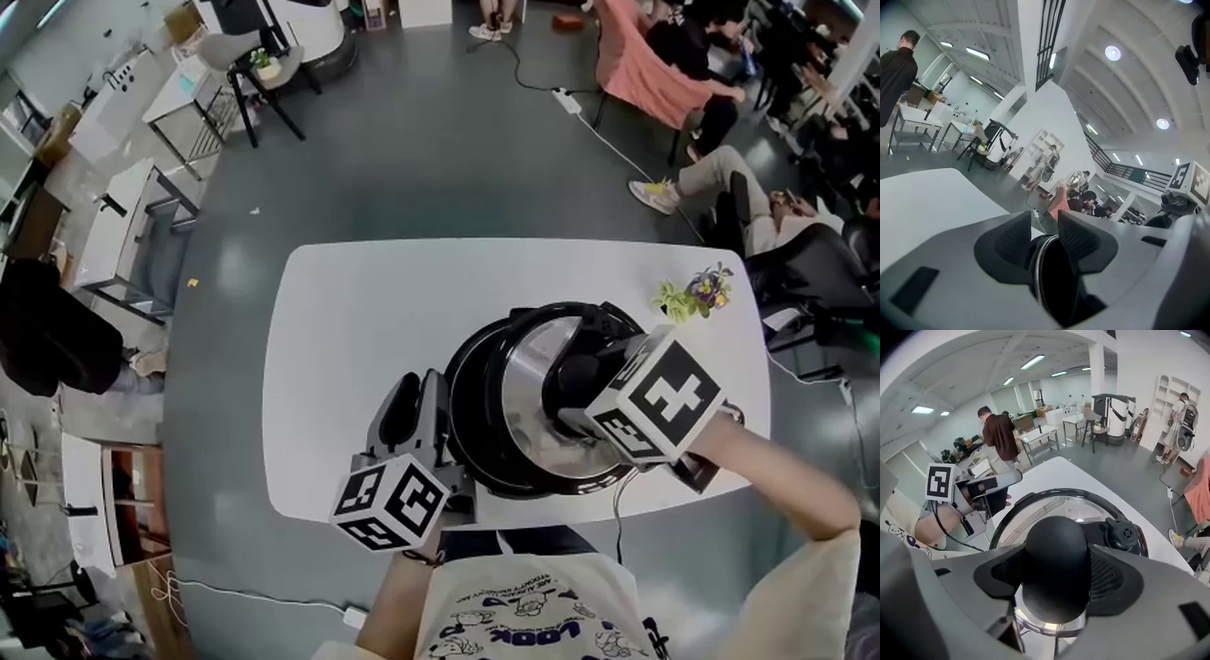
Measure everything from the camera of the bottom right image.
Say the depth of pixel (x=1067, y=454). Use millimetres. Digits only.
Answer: 1974
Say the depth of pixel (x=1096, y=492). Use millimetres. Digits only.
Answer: 436
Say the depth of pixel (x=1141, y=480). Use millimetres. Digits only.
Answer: 1183
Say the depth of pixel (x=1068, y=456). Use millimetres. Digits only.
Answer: 1932
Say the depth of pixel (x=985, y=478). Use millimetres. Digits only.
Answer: 176
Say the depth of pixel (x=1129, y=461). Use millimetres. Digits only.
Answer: 1455
